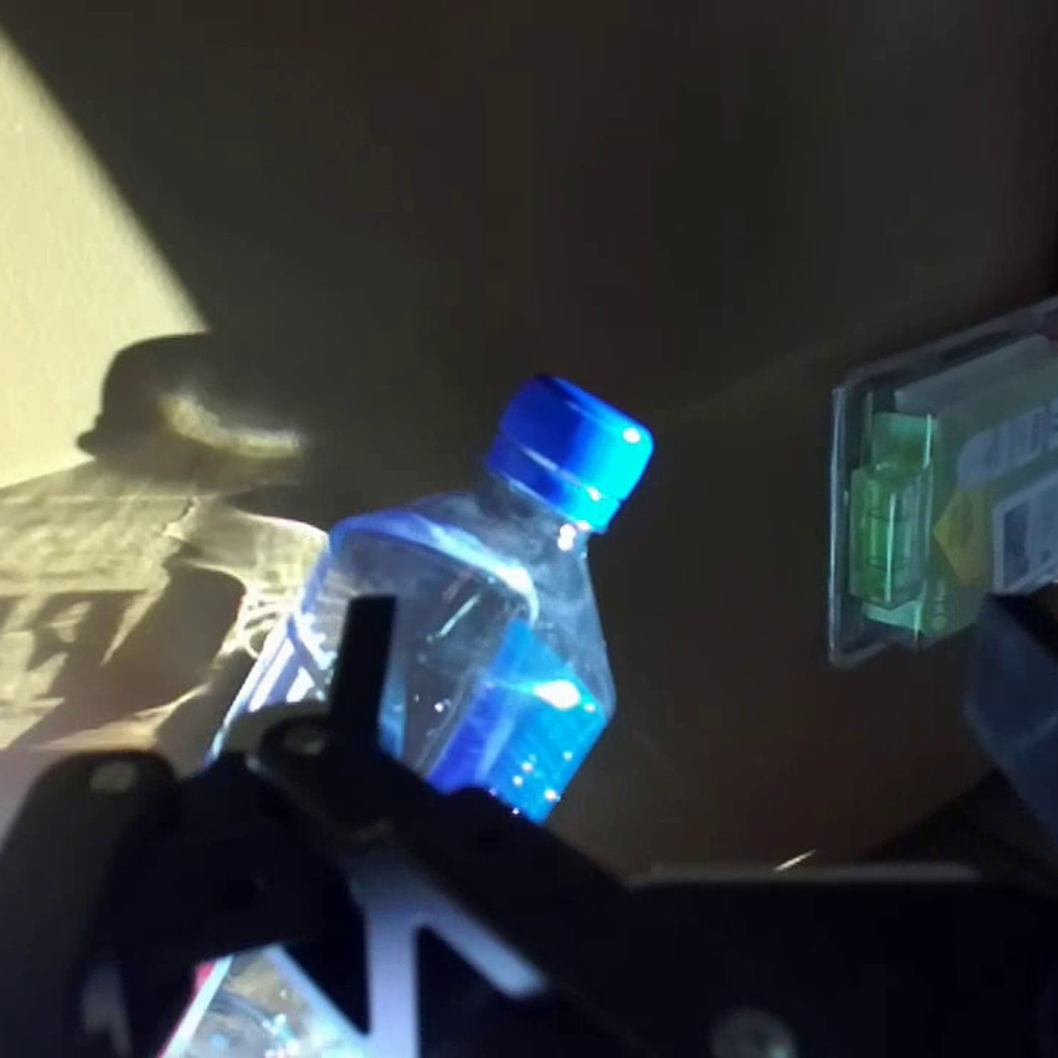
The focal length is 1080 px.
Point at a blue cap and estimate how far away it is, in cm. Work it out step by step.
Pixel: (575, 445)
Edge pixels: (504, 410), (632, 487)
Size in the image = sqrt((632 - 504)^2 + (487 - 410)^2) = 149 px
Real size ≈ 3.1 cm
Depth = focal length * real size / size in the image = 1080 * 3.1 / 149 = 22.5 cm
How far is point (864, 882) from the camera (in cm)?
9.6
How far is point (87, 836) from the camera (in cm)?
9.8
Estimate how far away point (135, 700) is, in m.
0.25
